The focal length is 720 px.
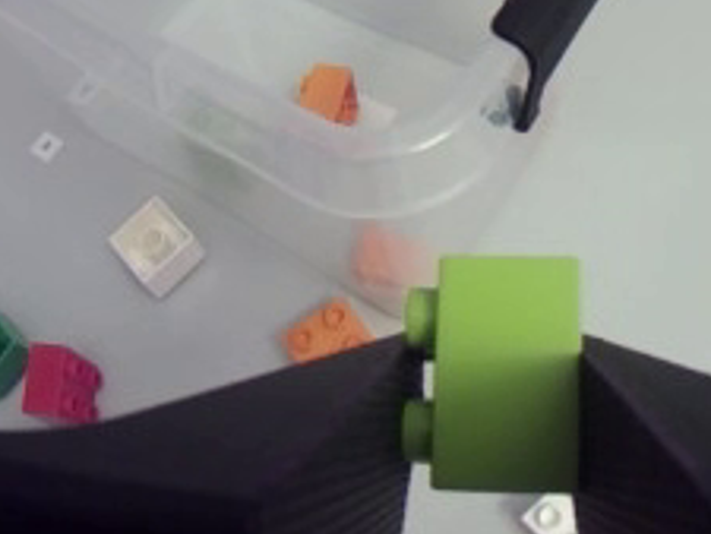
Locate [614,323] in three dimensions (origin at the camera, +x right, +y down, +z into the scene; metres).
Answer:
(0.110, 0.026, 0.294)

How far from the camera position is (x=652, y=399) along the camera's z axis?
0.210ft

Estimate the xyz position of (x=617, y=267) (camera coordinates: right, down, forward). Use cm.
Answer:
(11.6, 0.2, 30.5)

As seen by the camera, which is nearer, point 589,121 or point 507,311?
point 507,311

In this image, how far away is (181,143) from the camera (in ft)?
0.85

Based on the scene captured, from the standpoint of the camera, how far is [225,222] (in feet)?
1.12

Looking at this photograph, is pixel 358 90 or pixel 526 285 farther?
pixel 358 90

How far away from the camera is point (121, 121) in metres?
0.30

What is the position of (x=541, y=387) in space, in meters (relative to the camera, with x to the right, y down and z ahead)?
(0.023, 0.015, 0.088)

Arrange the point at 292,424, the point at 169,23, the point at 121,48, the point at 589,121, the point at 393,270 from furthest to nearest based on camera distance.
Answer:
the point at 169,23 → the point at 589,121 → the point at 393,270 → the point at 121,48 → the point at 292,424

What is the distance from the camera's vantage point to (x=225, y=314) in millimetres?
323

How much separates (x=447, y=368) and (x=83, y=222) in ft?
1.01

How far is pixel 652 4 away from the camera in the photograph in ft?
1.19

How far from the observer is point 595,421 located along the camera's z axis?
0.253 feet

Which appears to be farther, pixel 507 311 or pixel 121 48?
pixel 121 48

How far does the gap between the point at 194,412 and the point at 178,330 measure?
0.27 metres

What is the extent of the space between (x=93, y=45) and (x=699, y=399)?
0.528 feet

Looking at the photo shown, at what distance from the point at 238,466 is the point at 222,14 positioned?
0.39 meters

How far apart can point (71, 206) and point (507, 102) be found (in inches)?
11.10

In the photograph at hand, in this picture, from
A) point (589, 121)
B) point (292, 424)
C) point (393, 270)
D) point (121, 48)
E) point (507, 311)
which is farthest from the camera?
point (589, 121)

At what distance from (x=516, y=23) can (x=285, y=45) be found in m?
0.26

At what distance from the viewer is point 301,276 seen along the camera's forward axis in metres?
0.33

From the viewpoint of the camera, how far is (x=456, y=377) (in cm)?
9.0
